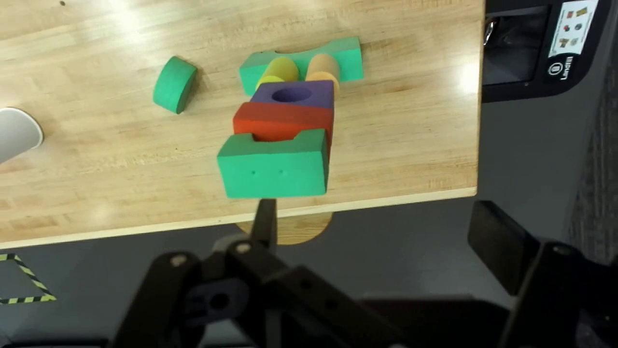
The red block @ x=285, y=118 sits 0.28 metres from the camera.
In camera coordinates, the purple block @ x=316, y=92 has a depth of 0.33 metres.
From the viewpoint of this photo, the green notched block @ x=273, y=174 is 0.25 metres away.
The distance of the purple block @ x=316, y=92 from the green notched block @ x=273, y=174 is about 0.12 metres.
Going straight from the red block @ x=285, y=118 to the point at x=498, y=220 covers 0.18 metres.
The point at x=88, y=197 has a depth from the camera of 0.68 metres.
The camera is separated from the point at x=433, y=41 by 0.48 metres.
